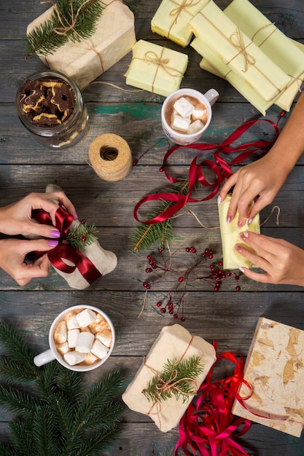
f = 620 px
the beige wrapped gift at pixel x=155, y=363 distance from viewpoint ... 108.8 cm
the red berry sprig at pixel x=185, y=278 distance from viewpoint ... 116.2 cm
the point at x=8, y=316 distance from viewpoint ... 116.5 cm
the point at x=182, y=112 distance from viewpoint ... 108.9 cm
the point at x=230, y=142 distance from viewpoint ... 115.5 cm
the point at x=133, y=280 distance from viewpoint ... 116.7 cm
